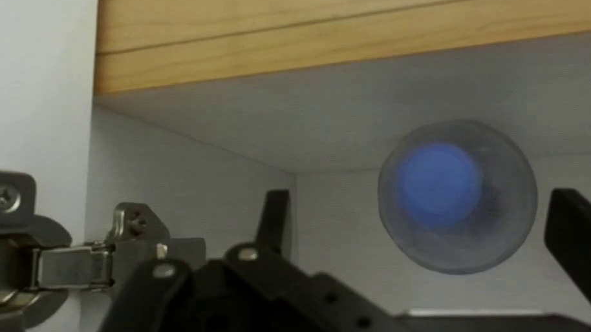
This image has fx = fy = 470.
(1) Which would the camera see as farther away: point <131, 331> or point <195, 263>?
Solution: Checking point <131, 331> against point <195, 263>, the farther from the camera turns out to be point <195, 263>.
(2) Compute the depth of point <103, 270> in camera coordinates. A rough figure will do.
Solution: In this image, the depth of point <103, 270> is roughly 17 cm.
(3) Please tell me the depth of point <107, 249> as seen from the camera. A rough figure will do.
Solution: The camera sees point <107, 249> at a depth of 17 cm.
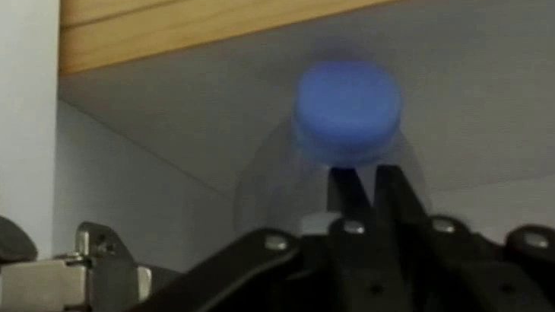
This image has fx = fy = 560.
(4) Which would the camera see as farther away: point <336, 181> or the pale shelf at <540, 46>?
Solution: Checking point <336, 181> against the pale shelf at <540, 46>, the farther from the camera turns out to be the pale shelf at <540, 46>.
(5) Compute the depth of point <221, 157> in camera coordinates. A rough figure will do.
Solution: In this image, the depth of point <221, 157> is roughly 27 cm.
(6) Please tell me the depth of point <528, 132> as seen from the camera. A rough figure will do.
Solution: The camera sees point <528, 132> at a depth of 28 cm.
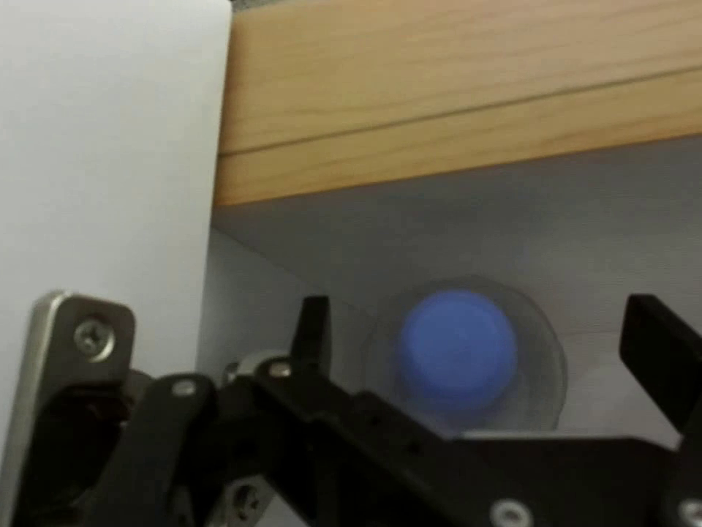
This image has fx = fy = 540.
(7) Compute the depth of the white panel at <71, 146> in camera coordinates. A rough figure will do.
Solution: In this image, the depth of the white panel at <71, 146> is roughly 12 cm.
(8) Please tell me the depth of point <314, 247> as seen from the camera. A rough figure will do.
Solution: The camera sees point <314, 247> at a depth of 19 cm.
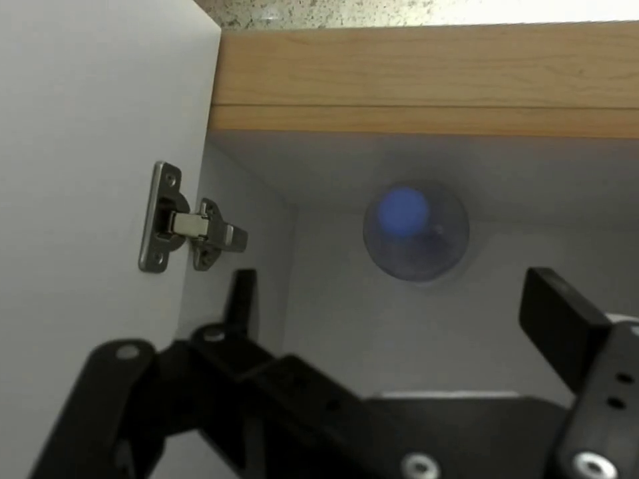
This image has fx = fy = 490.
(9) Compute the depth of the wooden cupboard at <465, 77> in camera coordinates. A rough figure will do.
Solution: In this image, the depth of the wooden cupboard at <465, 77> is roughly 29 cm.
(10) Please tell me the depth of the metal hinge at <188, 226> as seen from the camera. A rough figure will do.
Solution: The camera sees the metal hinge at <188, 226> at a depth of 29 cm.
